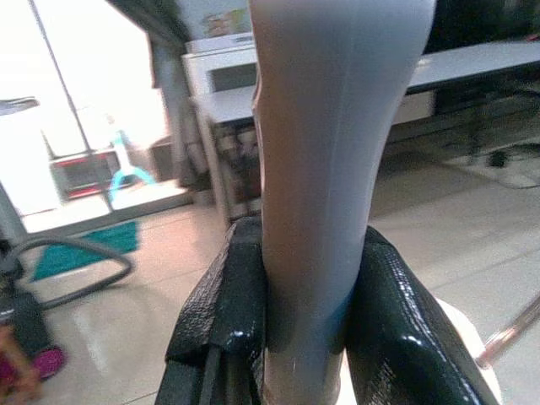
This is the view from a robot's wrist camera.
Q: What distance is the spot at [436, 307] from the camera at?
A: It's 6.2 centimeters away.
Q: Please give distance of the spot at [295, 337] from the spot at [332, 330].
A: The distance is about 0.8 centimeters.
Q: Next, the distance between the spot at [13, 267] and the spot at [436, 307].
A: About 118.7 centimeters apart.
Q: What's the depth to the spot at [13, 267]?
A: It's 96.1 centimeters away.
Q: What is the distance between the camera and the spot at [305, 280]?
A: The depth is 6.3 centimeters.
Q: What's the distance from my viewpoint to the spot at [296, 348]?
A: It's 7.3 centimeters away.
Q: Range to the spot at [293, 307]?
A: Approximately 6.7 centimeters.
